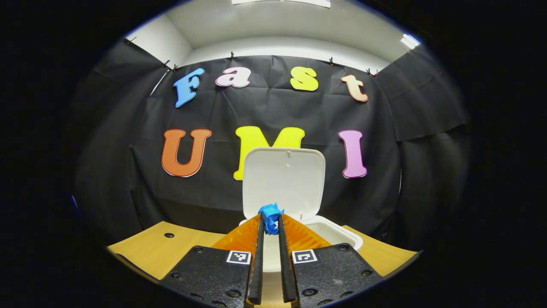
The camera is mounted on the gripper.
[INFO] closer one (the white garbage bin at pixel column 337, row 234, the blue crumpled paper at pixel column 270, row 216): the blue crumpled paper
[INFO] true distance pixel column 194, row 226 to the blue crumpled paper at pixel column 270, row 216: 65cm
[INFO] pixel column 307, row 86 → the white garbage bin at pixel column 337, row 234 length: 88cm
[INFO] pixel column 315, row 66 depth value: 77cm
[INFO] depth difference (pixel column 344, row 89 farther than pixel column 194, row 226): 22cm
